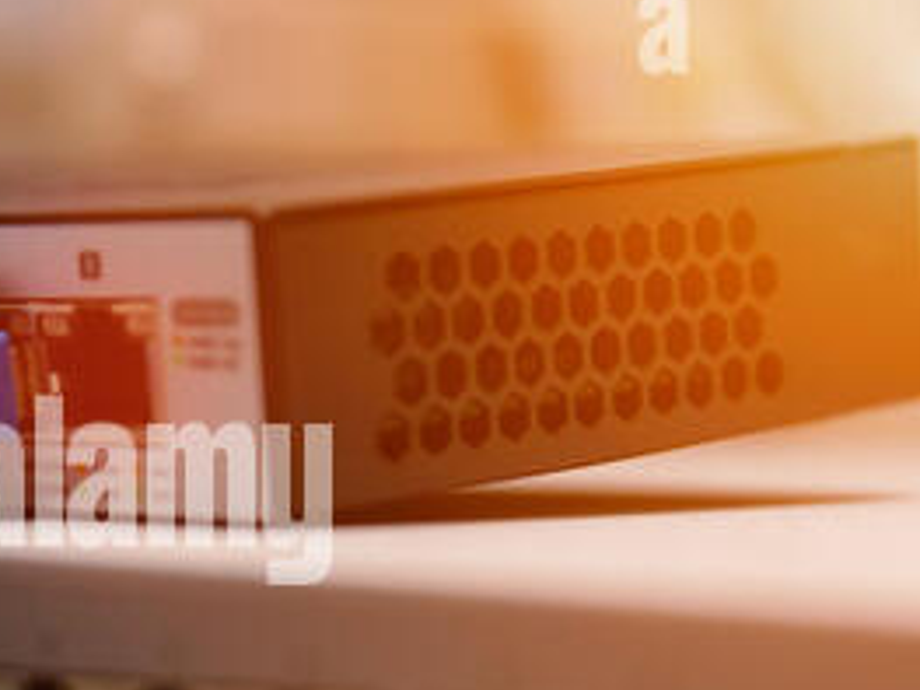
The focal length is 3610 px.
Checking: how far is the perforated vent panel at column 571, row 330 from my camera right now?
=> 433 mm
